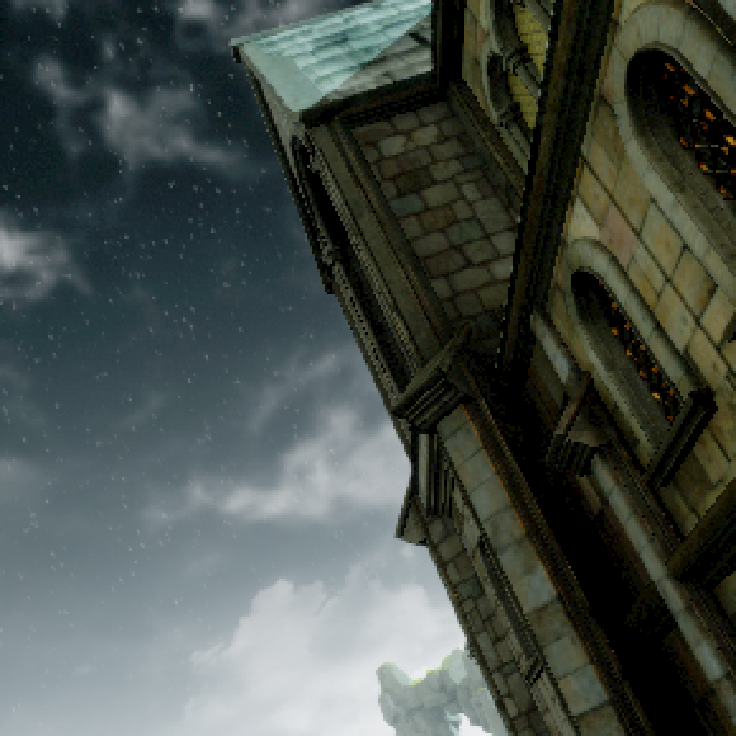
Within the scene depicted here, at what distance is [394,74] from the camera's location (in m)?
15.0

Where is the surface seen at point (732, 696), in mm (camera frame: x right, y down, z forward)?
(3225, 2953, 6976)

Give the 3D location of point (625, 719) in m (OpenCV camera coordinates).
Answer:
(2.66, 3.68, 8.09)

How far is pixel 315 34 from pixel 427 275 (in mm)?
7980

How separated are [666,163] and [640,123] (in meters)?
0.39

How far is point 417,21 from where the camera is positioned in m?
17.0

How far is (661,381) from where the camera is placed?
7563 millimetres

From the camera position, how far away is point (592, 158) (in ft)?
24.0

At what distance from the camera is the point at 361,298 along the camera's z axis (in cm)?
1573

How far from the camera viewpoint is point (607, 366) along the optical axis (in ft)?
26.4

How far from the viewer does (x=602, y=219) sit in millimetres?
7446

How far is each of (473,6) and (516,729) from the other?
10562mm

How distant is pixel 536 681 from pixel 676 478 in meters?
5.00

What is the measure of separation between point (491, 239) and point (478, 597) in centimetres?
553

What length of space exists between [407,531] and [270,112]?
9.30 meters

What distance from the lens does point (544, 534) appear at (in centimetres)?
933

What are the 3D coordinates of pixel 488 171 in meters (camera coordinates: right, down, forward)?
(1.84, -2.92, 13.15)

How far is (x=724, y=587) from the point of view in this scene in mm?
7123
